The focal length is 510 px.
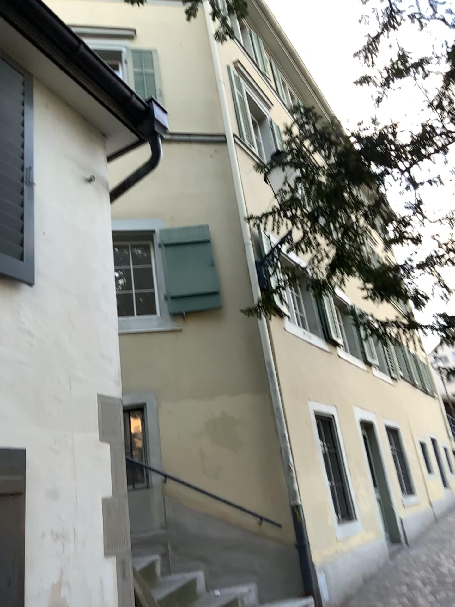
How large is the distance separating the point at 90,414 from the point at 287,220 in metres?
1.68

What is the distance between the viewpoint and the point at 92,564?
2779 mm

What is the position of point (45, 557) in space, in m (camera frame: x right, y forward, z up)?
(-0.91, 2.52, -1.27)

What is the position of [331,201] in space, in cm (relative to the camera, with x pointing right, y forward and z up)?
(63, 309, 61)

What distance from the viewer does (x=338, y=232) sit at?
3.10 metres

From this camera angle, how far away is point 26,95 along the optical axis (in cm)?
342

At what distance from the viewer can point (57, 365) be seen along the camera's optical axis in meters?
3.00

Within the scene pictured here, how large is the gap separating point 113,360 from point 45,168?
139 cm

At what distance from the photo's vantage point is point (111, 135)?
4.27 m

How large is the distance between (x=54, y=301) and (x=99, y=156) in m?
1.56

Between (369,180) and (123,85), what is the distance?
7.08ft

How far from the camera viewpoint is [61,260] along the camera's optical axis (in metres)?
3.34

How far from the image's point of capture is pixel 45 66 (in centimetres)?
359

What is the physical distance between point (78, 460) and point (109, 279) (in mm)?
1328

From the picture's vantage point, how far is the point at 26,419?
8.81ft

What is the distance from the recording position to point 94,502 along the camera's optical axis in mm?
2939

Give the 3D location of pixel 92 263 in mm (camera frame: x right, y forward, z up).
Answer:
(-969, 3617, 276)
